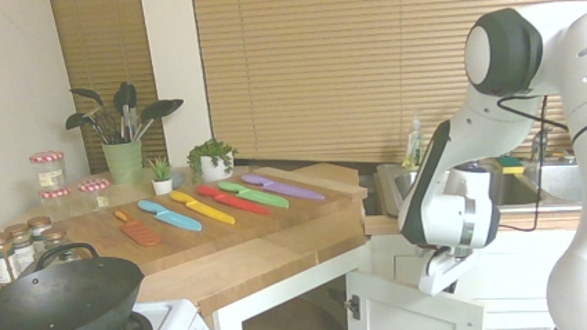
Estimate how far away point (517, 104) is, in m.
0.769
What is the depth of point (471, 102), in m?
0.800
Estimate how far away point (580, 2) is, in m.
0.647
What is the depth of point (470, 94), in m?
0.798
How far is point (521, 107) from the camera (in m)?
0.774
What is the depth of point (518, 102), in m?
0.767
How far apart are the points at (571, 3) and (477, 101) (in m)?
0.178
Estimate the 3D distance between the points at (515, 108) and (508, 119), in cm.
1.9
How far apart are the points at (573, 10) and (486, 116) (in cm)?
18.7
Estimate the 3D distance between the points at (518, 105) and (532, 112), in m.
0.040
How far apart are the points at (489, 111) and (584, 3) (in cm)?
18.1
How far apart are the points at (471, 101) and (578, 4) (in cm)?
19.0
